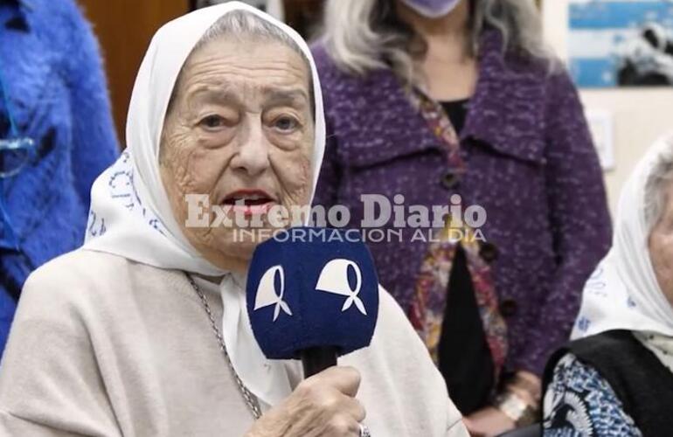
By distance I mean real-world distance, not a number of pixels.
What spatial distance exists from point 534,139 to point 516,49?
276mm

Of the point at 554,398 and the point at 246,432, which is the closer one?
the point at 246,432

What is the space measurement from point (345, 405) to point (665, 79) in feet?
16.4

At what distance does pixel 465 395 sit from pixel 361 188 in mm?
447

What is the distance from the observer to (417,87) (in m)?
5.34

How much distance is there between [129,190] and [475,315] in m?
1.62

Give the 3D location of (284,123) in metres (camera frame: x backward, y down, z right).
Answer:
(-3.63, -0.13, -0.07)

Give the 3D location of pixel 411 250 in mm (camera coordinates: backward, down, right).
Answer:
(-5199, 61, 142)

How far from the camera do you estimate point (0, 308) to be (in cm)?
459

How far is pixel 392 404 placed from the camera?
3.73m

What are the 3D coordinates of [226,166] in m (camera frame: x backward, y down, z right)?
(-3.52, -0.07, -0.14)

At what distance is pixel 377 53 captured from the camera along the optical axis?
5.39m

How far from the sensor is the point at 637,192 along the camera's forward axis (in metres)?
4.69

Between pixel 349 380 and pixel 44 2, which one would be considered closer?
pixel 349 380

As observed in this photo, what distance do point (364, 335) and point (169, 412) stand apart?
0.35 metres

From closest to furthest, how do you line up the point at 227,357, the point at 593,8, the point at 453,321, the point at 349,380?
the point at 349,380 < the point at 227,357 < the point at 453,321 < the point at 593,8

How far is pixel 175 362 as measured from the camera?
3.45 m

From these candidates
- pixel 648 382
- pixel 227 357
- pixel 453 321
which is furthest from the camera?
pixel 453 321

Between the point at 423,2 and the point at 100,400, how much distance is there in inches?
89.3

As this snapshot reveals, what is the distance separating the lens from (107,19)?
259 inches

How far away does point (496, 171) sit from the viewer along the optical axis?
209 inches

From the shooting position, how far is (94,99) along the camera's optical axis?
4953mm

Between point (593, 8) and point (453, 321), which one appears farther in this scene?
point (593, 8)
